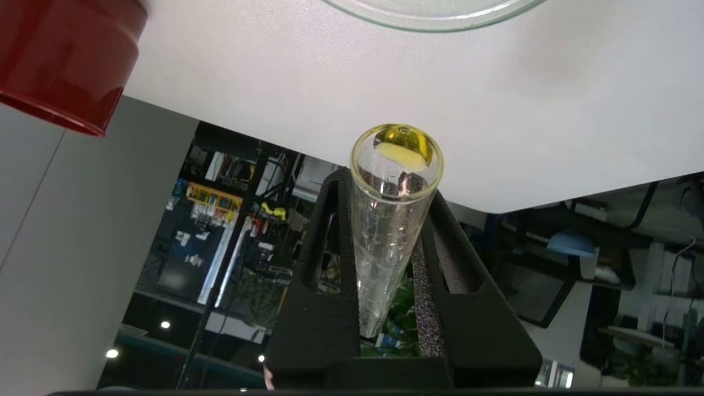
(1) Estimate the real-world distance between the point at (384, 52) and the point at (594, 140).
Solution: About 5.6 inches
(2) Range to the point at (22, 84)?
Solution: About 7.4 inches
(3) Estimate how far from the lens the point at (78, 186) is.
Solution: About 22.0 inches
